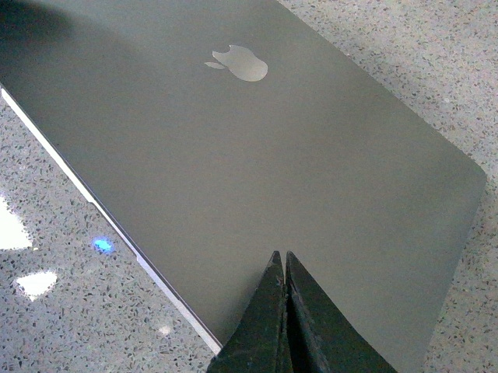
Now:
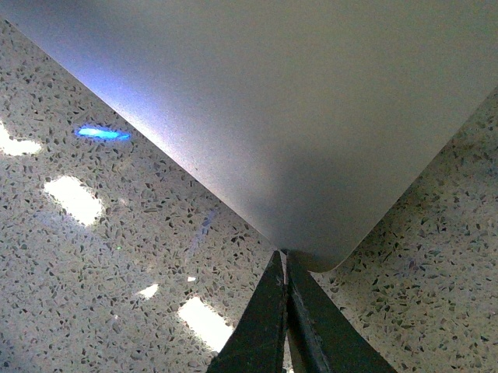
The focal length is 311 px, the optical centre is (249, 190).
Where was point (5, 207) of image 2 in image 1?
[61, 336]
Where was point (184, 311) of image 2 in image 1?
out of view
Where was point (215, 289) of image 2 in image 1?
out of view
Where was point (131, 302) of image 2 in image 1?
out of view
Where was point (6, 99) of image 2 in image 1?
[83, 261]
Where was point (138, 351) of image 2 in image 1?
out of view
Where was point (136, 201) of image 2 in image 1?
[157, 345]
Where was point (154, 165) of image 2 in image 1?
[174, 322]
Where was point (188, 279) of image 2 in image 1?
out of view
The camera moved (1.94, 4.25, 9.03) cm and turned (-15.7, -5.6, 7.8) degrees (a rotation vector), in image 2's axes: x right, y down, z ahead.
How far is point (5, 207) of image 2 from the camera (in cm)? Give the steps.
In image 1: (61, 336)
Lens distortion: small
Without the rotation = (61, 336) rotated by (15.7, 5.6, -7.8) degrees = (128, 256)
Shift in x = 128 − 5 = 123 px
Pixels from centre = 128 − 249 = -121 px
Depth = (focal length × move right − pixels from centre × move ahead) / shift = (311 × 1.94 − (-121) × 9.03) / 123 = (603.34 − (-1092.63)) / 123 = 1695.97 / 123 = 13.8 cm
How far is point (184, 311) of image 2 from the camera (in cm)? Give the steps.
In image 1: out of view, so can't triangulate
Depth by eye ≈ 12.8 cm
